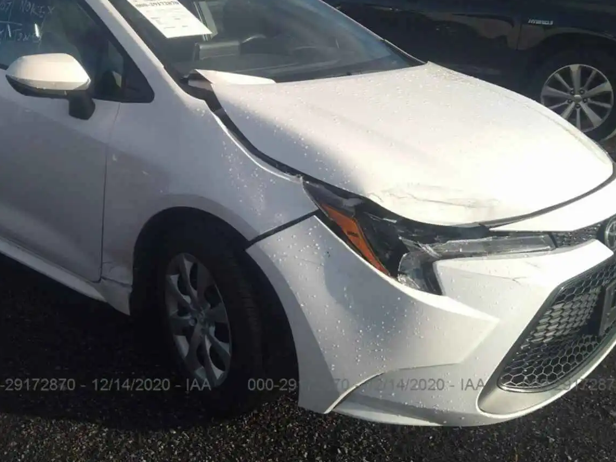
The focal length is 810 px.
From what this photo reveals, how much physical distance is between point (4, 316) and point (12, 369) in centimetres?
48

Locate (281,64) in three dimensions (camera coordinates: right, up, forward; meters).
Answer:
(-0.11, 0.70, 3.37)

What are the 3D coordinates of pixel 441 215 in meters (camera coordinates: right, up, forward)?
(0.39, 0.05, 2.46)

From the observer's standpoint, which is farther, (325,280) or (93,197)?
(93,197)

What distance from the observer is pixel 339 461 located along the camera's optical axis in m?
2.79

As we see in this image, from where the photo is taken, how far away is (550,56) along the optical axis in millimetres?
6825

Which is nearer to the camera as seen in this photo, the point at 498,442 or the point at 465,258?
the point at 465,258

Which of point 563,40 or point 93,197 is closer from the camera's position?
point 93,197

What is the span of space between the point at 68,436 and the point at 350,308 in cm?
112

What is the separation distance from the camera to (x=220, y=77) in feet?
9.59

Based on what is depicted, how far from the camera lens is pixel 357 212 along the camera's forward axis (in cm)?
242

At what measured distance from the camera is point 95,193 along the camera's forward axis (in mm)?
3007

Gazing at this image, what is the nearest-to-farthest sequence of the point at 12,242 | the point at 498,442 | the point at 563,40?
the point at 498,442 < the point at 12,242 < the point at 563,40

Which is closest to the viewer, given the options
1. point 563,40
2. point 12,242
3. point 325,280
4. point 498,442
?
point 325,280

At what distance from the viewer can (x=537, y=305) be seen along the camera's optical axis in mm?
2479

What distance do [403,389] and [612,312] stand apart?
0.88 metres

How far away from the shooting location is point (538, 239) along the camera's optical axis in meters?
2.56

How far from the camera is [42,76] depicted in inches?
113

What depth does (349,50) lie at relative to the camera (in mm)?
3729

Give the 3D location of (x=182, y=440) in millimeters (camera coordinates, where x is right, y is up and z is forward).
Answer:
(-432, -716, 2803)

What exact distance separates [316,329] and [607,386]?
1.47 m

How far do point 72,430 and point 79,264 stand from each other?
0.68 metres

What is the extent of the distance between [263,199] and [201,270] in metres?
0.40
